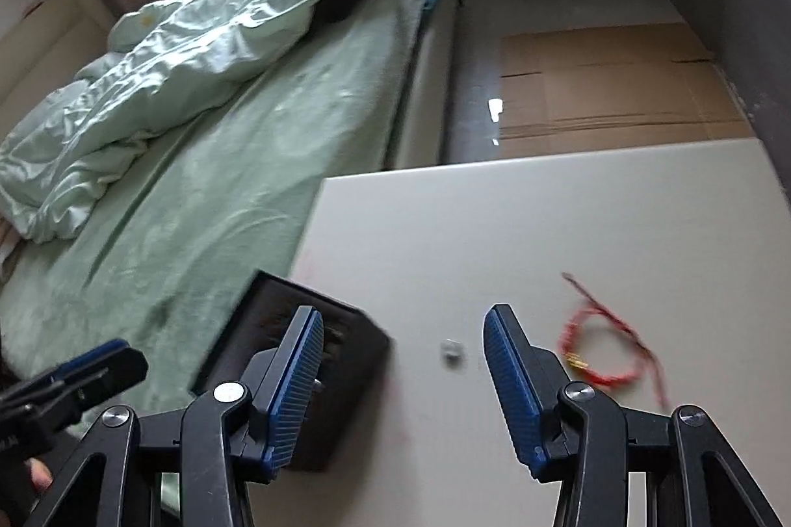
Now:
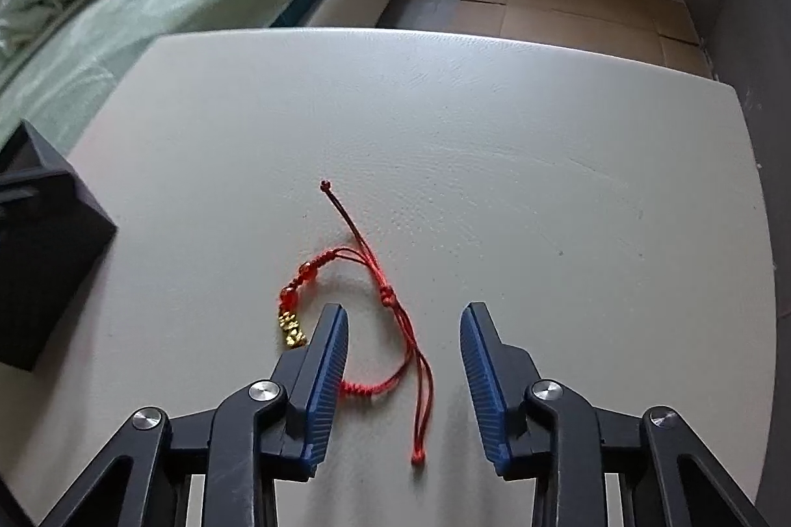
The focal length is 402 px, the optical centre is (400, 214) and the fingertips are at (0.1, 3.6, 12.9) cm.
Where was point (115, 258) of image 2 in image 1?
[398, 362]
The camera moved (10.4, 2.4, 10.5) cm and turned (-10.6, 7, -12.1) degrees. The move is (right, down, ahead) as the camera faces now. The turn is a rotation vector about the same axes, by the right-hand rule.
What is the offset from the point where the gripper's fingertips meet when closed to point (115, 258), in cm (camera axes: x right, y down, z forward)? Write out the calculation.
Match in image 1: (398, 362)
Lens distortion: too large to triangulate
Estimated depth ≈ 17.4 cm
Right of the camera ≈ -15.2 cm
Down from the camera ≈ 2.3 cm
Offset = (right, down, depth) - fingertips = (-15.2, 2.3, 17.4) - (0.1, 3.6, 12.9) = (-15.3, -1.3, 4.5) cm
Between the fingers? no
